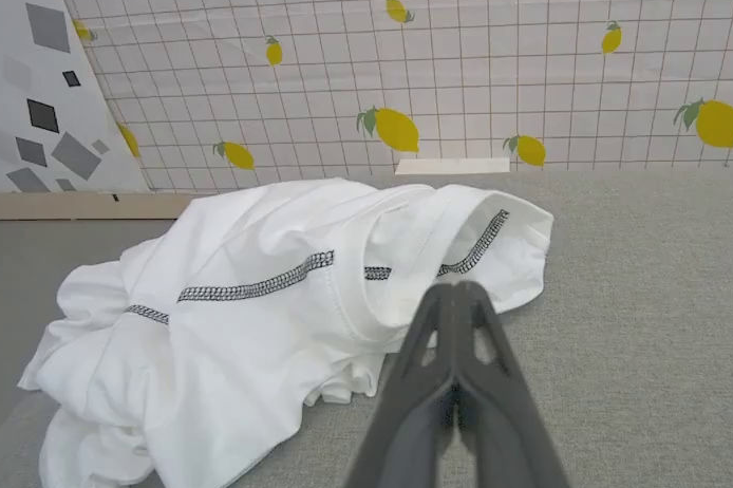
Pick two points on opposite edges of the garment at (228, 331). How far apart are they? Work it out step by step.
Physical size ≈ 25.0 cm
Opposite edges: (44, 445), (463, 186)
Apparent size = √((463 − 44)² + (445 − 186)²) = 493 px
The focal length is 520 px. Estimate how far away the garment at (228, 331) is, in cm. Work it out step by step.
Distance from the camera = focal length × physical size ÷ apparent size = 520 × 25.0 ÷ 493 = 26.4 cm
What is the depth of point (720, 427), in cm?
24.1
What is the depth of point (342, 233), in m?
0.252
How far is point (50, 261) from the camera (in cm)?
108.4
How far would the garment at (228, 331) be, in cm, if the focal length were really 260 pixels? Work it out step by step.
Distance from the camera = focal length × physical size ÷ apparent size = 260 × 25.0 ÷ 493 = 13.2 cm
